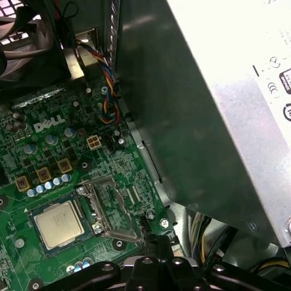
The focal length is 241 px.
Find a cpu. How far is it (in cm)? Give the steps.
Position in the image: (59, 225)
Edge pixels: (40, 235), (78, 215)
Span in the image = sqrt((78 - 40)^2 + (235 - 215)^2) = 43 px
True span: about 3.3 cm
Distance = focal length * true span / span in the image = 241 * 3.3 / 43 = 18.5 cm
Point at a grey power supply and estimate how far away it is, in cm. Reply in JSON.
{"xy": [223, 121], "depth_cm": 8.4}
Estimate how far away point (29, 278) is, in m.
0.196
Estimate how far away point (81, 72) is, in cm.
18.9
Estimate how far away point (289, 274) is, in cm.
22.8
